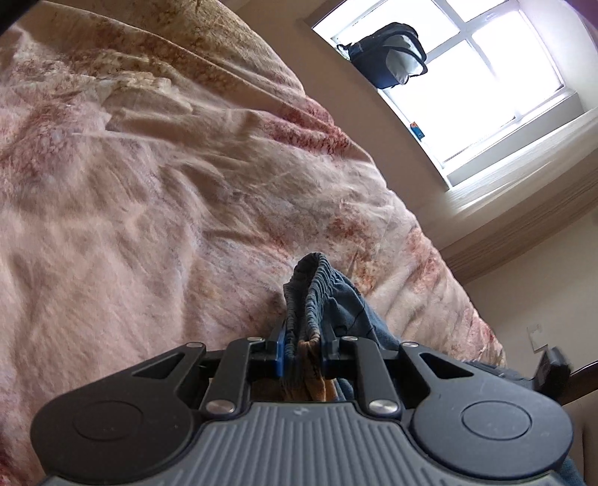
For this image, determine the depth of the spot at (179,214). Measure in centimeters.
That's 16.6 cm.
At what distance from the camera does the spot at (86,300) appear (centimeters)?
10.1 cm or so.
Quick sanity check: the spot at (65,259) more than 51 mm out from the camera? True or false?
True
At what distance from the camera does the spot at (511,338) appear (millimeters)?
The spot at (511,338) sits about 1152 mm away.
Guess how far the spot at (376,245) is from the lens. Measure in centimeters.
Roughly 30.9 cm from the viewpoint.
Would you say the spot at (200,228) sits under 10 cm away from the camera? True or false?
False
